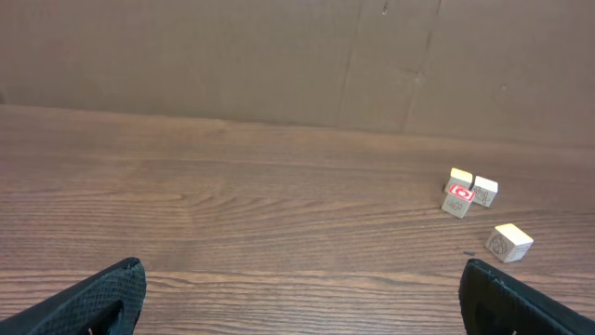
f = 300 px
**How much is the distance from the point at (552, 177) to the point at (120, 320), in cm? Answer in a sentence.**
Going straight from the point at (552, 177) to the point at (120, 320) covers 70.1 cm.

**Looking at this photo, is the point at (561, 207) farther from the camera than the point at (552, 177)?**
no

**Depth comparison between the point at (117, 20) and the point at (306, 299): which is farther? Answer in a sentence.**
Comparing the point at (306, 299) and the point at (117, 20), the more distant object is the point at (117, 20).

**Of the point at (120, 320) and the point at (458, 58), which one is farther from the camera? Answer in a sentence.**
Checking the point at (458, 58) against the point at (120, 320), the farther from the camera turns out to be the point at (458, 58).

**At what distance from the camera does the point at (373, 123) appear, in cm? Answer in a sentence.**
The estimated depth of the point at (373, 123) from the camera is 63.8 cm.

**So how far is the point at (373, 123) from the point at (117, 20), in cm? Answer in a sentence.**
Measured in 3D, the distance from the point at (373, 123) to the point at (117, 20) is 51.1 cm.

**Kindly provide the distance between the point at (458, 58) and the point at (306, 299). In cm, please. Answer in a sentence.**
The direct distance between the point at (458, 58) and the point at (306, 299) works out to 54.7 cm.

